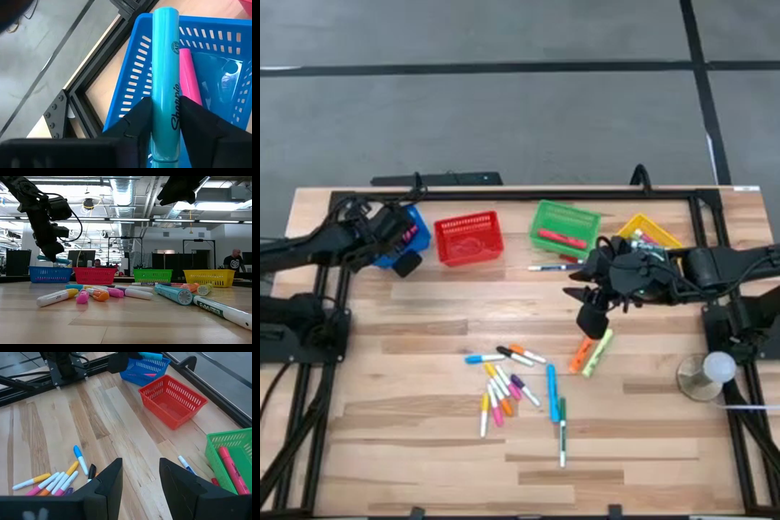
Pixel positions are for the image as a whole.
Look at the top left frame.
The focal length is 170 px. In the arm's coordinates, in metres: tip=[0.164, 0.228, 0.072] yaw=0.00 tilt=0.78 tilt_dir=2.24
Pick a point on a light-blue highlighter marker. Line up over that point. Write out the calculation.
Light-blue highlighter marker: pixel (164, 79)
Where the gripper would land: (166, 104)
Error right in the image ≈ 0.008 m
Error up in the image ≈ 0.012 m
Image right, in the arm's axes = (cos(yaw), sin(yaw)) = (cos(0.00), sin(0.00)) = (1.000, 0.000)
Image up, in the arm's axes = (-sin(yaw), cos(yaw)) = (0.000, 1.000)
Move = error right × image right + error up × image up = 0.008 × (1.000, 0.000) + 0.012 × (0.000, 1.000) = (0.008, 0.012) m
Goal = tip + move = (0.164, 0.228) + (0.008, 0.012) = (0.172, 0.240) m
Distance to move = √(0.008² + 0.012²) = 0.014 m
Already lined up (within 0.02 m)? 0.014 < 0.02, so yes
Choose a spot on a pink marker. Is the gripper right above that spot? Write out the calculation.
Pink marker: pixel (189, 79)
Where the gripper would land: (166, 104)
Error right in the image ≈ -0.003 m
Error up in the image ≈ 0.027 m
Image right, in the arm's axes = (cos(yaw), sin(yaw)) = (cos(0.00), sin(0.00)) = (1.000, 0.000)
Image up, in the arm's axes = (-sin(yaw), cos(yaw)) = (0.000, 1.000)
Move = error right × image right + error up × image up = -0.003 × (1.000, 0.000) + 0.027 × (0.000, 1.000) = (-0.003, 0.027) m
Goal = tip + move = (0.164, 0.228) + (-0.003, 0.027) = (0.161, 0.255) m
Distance to move = √((-0.003)² + 0.027²) = 0.027 m
Lined up (within 0.02 m)? 0.027 ≥ 0.02, so no
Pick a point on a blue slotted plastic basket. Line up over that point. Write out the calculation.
Blue slotted plastic basket: pixel (139, 69)
Where the gripper would land: (166, 104)
Error right in the image ≈ -0.052 m
Error up in the image ≈ 0.041 m
Image right, in the arm's axes = (cos(yaw), sin(yaw)) = (cos(0.00), sin(0.00)) = (1.000, 0.000)
Image up, in the arm's axes = (-sin(yaw), cos(yaw)) = (0.000, 1.000)
Move = error right × image right + error up × image up = -0.052 × (1.000, 0.000) + 0.041 × (0.000, 1.000) = (-0.052, 0.041) m
Goal = tip + move = (0.164, 0.228) + (-0.052, 0.041) = (0.112, 0.269) m
Distance to move = √((-0.052)² + 0.041²) = 0.066 m
Already lined up (within 0.02 m)? 0.066 ≥ 0.02, so no
